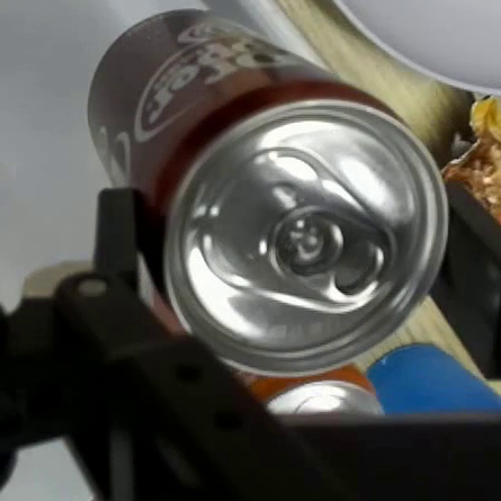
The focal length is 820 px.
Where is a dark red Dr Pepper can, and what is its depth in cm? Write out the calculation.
Location: (282, 171)
Edge pixels: (162, 230), (396, 119)
Apparent size = √((396 - 162)² + (230 - 119)²) = 259 px
Physical size ≈ 4.6 cm
Depth = focal length · physical size / apparent size = 820 · 4.6 / 259 = 14.6 cm
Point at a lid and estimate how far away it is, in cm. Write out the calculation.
Location: (306, 213)
Edge pixels: (205, 150), (403, 320)
Apparent size = √((403 - 205)² + (320 - 150)²) = 261 px
Physical size ≈ 5.0 cm
Depth = focal length · physical size / apparent size = 820 · 5.0 / 261 = 15.7 cm
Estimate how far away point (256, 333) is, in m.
0.151
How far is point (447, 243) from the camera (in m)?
0.155
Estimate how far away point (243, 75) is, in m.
0.161
